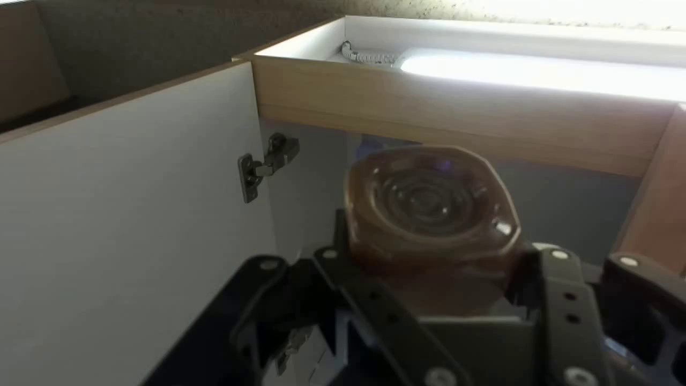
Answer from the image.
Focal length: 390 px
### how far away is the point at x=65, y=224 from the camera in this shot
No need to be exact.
Somewhere near 29 centimeters.

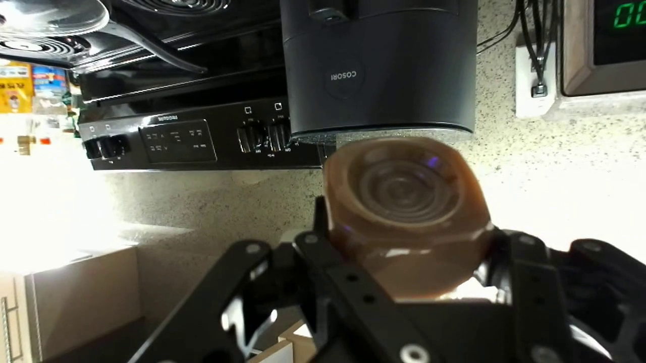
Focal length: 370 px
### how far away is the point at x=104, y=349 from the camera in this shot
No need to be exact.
Somewhere near 116 centimeters.

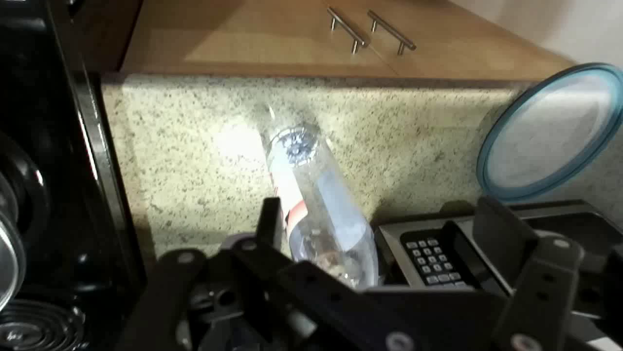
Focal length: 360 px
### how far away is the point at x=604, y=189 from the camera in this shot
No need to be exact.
Somewhere near 77 centimeters.

